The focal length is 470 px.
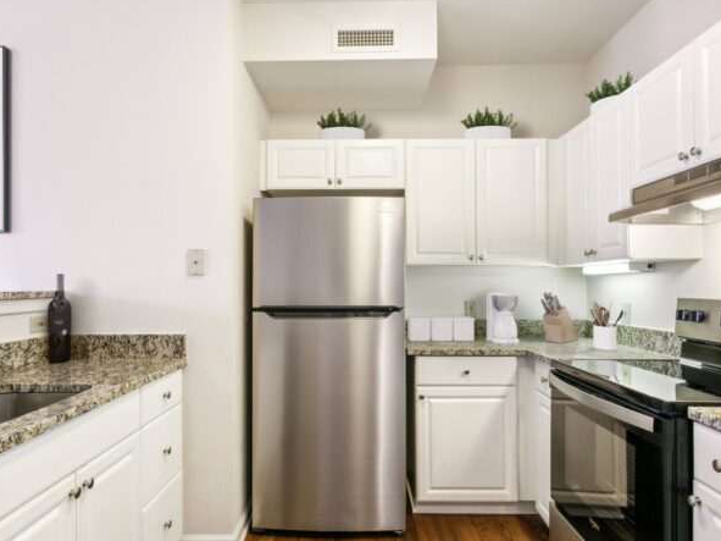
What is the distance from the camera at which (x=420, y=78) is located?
106 inches

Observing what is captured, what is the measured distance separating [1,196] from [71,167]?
1.06 ft

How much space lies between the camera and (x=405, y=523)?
89.7 inches

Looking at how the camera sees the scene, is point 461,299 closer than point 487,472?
No

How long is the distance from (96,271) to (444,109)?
2.29 metres

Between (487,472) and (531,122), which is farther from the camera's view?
(531,122)

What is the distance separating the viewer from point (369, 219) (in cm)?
225

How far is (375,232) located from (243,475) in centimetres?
135

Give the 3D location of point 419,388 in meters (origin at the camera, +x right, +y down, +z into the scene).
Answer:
(0.30, 0.61, 2.41)

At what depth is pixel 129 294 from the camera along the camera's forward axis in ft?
6.80

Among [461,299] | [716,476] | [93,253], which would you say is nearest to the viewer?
[716,476]

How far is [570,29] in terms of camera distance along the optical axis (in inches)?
109

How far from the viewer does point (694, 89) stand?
1763mm

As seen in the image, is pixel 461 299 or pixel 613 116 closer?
pixel 613 116

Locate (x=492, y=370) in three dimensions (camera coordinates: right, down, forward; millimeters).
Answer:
(666, 510, 2411)

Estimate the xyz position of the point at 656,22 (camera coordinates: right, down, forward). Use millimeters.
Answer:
(1466, -1225, 2447)

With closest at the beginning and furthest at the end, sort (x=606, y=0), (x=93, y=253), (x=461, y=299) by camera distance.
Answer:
(x=93, y=253) < (x=606, y=0) < (x=461, y=299)

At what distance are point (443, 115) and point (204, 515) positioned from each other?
2677mm

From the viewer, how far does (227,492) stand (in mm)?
2065

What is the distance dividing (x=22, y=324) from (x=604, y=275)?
9.80ft

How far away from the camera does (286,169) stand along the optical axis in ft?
9.02

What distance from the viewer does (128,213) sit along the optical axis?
6.84 ft

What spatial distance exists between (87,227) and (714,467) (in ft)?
7.79
